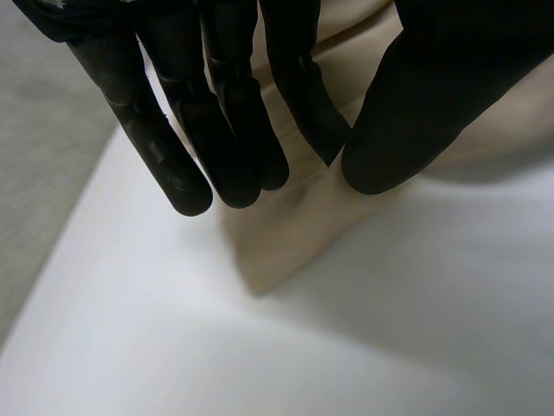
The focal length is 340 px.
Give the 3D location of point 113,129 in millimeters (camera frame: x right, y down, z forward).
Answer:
(-248, -123, 512)

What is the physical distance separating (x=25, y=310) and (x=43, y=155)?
19.8 centimetres

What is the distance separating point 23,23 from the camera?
1.422 feet

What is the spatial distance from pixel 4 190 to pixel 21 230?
54 mm

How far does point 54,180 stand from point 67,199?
0.029 metres

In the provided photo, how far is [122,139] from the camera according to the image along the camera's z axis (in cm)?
46.6

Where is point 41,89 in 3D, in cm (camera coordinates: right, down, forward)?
(-31.4, -16.1, 44.7)

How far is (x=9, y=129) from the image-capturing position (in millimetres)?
422

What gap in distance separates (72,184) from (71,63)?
169 mm

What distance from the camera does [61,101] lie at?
0.463 metres

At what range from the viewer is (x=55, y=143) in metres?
0.458

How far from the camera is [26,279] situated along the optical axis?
431 mm

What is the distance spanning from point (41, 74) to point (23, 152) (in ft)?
0.353

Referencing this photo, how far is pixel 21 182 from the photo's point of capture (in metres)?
0.429

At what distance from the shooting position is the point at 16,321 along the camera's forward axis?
0.418 m

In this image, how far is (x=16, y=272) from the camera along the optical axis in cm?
42.4

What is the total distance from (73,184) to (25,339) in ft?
0.689

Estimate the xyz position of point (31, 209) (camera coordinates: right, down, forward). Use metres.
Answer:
(-0.320, -0.002, 0.437)
